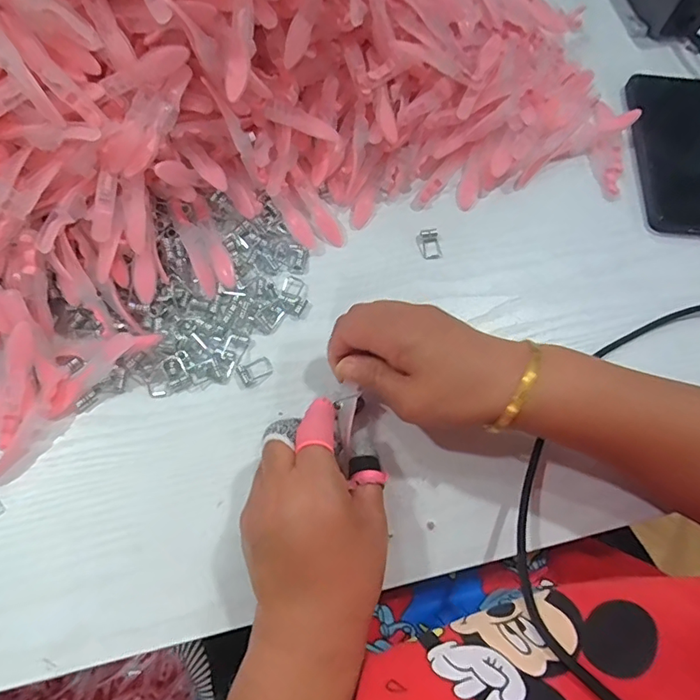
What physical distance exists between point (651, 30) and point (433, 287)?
1.170 ft

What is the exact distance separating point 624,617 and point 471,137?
338 mm

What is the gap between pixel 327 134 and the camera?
1.192ft

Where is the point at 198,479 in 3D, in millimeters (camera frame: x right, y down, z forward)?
(-95, 81, 315)

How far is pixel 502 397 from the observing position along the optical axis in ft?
0.91

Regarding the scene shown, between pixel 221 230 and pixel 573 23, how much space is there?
375 millimetres

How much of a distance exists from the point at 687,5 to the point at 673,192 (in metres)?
0.20

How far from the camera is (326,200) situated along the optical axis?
39.4cm

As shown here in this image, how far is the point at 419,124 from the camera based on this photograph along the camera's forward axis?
0.39 metres

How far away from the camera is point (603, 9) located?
49.3 cm

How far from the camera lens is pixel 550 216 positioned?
40.2cm

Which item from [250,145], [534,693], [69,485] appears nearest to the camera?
[534,693]

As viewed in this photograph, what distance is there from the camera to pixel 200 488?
0.31 meters

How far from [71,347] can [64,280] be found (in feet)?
0.16

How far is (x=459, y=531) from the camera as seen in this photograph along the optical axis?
316 millimetres

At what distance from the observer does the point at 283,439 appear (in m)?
0.27

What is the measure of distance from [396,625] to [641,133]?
431 mm

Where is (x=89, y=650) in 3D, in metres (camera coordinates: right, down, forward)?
(-0.147, 0.170, 0.283)

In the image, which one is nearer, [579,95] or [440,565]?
[440,565]

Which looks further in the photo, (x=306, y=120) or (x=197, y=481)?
(x=306, y=120)

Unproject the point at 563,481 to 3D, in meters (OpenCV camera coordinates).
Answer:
(0.140, 0.086, 0.330)

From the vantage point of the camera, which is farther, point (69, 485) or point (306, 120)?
point (306, 120)

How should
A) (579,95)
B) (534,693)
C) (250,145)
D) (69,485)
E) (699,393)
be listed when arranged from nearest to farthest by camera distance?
(534,693) < (699,393) < (69,485) < (250,145) < (579,95)
